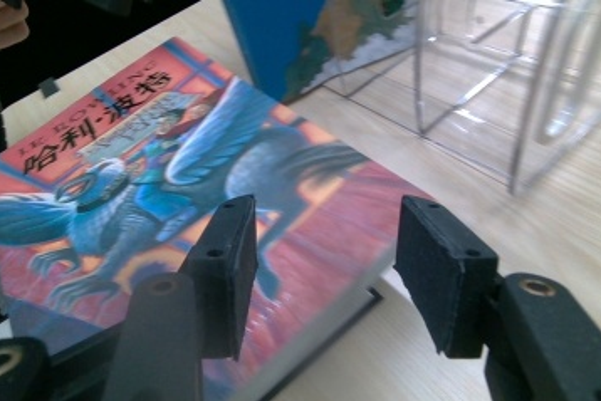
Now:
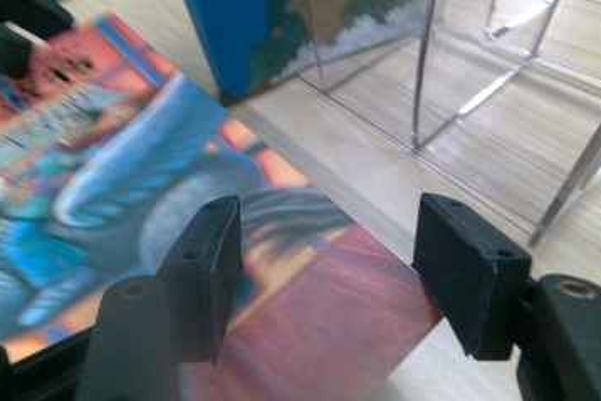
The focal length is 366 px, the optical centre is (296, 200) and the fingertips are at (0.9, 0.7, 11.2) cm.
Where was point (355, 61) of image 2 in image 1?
[369, 70]
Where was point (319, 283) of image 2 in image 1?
[347, 196]
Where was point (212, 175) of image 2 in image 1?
[269, 142]
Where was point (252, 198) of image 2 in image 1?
[299, 153]
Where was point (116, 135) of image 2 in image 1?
[198, 125]
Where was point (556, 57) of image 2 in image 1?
[537, 55]
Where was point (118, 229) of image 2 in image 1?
[209, 182]
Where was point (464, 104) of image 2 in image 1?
[461, 97]
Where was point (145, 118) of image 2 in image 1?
[216, 111]
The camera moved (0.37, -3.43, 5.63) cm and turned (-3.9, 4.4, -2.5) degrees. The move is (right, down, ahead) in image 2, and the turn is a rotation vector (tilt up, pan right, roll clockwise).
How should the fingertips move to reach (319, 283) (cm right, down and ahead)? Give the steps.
In image 1: (347, 196)
Lens distortion: small
Corrected for the turn = (347, 196) rotated by (3.9, -4.4, 2.5) degrees = (319, 173)
Shift in y = 173 − 283 = -110 px
Pixels from centre = 173 − 200 = -27 px
Depth = (focal length × move down − pixels from centre × move ahead) ÷ shift = (366 × (-3.43) − (-27) × 5.63) ÷ (-110) = (-1255.38 − (-152.01)) ÷ (-110) = -1103.37 ÷ (-110) = 10.0 cm
Right of the camera = (x − centre x) × depth ÷ focal length = (319 − 296) × 10.0 ÷ 366 = 0.6 cm
Down from the camera = (y − centre y) × depth ÷ focal length = (283 − 200) × 10.0 ÷ 366 = 2.3 cm
Offset = (right, down, depth) − fingertips = (0.6, 2.3, 10.0) − (0.9, 0.7, 11.2) = (-0.3, 1.6, -1.2) cm
If I closed now, would that point be between the fingertips? maybe
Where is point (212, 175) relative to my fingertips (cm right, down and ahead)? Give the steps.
In image 1: (269, 142)
Lens distortion: small
Corrected for the turn = (269, 142) rotated by (3.9, -4.4, 2.5) degrees = (243, 114)
Shift in y = 114 − 175 = -61 px
Pixels from centre = 114 − 200 = -86 px
Depth = (focal length × move down − pixels from centre × move ahead) ÷ shift = (366 × (-3.43) − (-86) × 5.63) ÷ (-61) = (-1255.38 − (-484.18)) ÷ (-61) = -771.2 ÷ (-61) = 12.6 cm
Right of the camera = (x − centre x) × depth ÷ focal length = (212 − 296) × 12.6 ÷ 366 = -2.9 cm
Down from the camera = (y − centre y) × depth ÷ focal length = (175 − 200) × 12.6 ÷ 366 = -0.9 cm
Offset = (right, down, depth) − fingertips = (-2.9, -0.9, 12.6) − (0.9, 0.7, 11.2) = (-3.8, -1.6, 1.4) cm
If I closed now, would that point be between the fingertips? no
